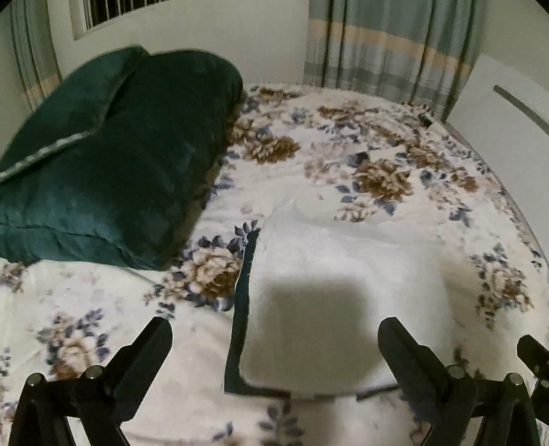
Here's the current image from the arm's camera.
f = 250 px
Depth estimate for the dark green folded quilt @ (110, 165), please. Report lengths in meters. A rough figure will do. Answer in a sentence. It's about 0.32 m away.
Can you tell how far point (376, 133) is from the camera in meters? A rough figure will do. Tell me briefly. 0.62 m, roughly.
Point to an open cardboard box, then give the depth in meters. I can't see the open cardboard box here.
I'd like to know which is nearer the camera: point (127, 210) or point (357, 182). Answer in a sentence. I'd say point (127, 210).
